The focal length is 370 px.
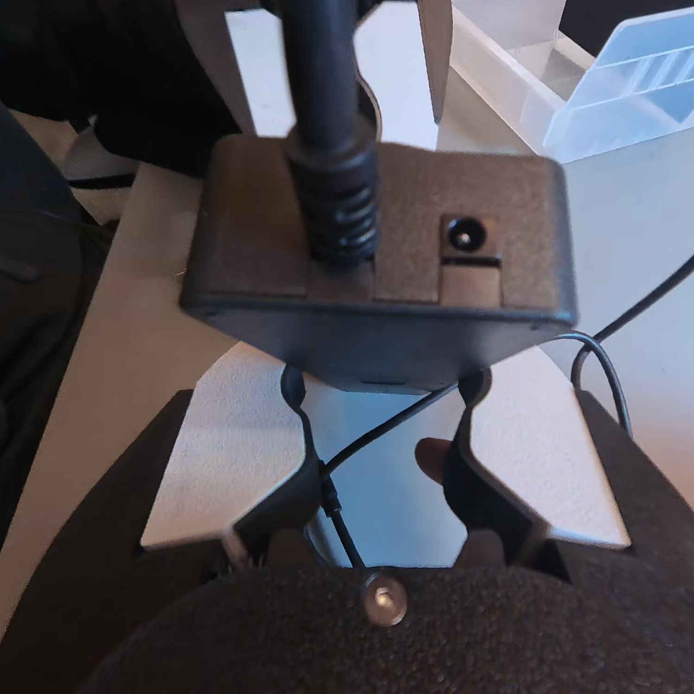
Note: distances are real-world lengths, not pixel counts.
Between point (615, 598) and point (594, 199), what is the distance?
0.994 feet

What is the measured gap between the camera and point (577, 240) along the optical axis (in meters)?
0.25

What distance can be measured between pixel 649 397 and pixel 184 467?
0.752 feet

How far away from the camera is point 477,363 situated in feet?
0.21

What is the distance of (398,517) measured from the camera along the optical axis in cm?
17.8

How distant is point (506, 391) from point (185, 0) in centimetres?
15.2

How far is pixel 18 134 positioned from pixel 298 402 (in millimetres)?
289

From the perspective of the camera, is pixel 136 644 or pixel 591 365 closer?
pixel 136 644

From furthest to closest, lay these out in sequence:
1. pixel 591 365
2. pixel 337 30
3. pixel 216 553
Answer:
pixel 591 365, pixel 216 553, pixel 337 30

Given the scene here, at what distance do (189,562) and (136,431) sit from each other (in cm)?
17.4

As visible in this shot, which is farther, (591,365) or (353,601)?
(591,365)

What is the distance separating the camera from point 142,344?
239mm

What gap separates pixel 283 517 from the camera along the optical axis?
0.07 metres

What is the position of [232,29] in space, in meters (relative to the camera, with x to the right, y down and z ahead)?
(-0.036, -0.102, 0.123)

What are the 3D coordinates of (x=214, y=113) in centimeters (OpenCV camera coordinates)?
(-10.5, -18.9, 31.0)

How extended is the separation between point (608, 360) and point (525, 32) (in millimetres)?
388

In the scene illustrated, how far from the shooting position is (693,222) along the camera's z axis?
9.71 inches

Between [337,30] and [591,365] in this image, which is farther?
[591,365]

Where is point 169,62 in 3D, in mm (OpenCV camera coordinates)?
(-118, -191, 261)

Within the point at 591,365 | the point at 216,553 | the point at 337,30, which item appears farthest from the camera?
the point at 591,365

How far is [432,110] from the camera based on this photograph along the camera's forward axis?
13.3 centimetres

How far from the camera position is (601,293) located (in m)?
0.23

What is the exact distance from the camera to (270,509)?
6.8 cm
